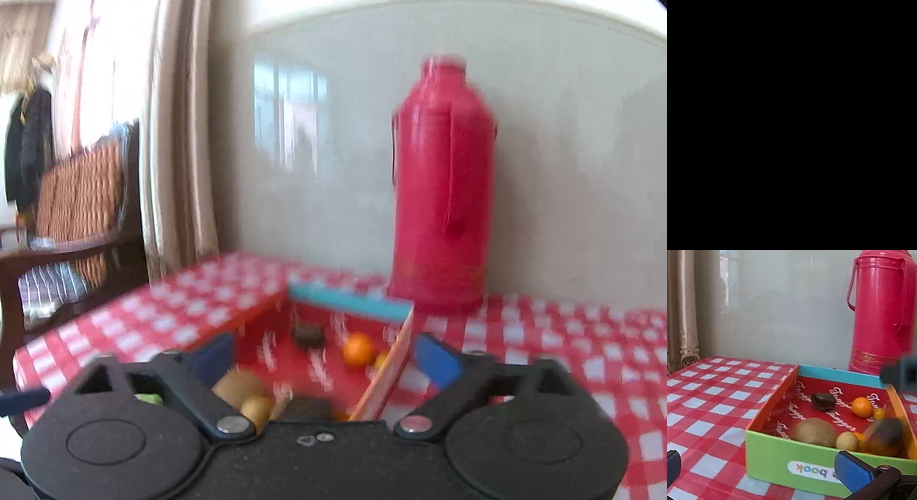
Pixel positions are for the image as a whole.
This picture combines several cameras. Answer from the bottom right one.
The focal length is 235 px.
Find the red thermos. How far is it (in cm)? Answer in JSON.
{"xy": [882, 305], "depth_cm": 38.1}
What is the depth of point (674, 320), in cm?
63.9
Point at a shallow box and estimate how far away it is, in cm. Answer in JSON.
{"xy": [824, 470], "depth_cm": 18.8}
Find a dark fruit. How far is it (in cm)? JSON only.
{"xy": [823, 401], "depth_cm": 34.8}
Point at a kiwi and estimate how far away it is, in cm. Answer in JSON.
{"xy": [813, 433], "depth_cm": 23.5}
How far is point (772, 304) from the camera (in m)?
0.611
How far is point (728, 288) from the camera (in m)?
0.637
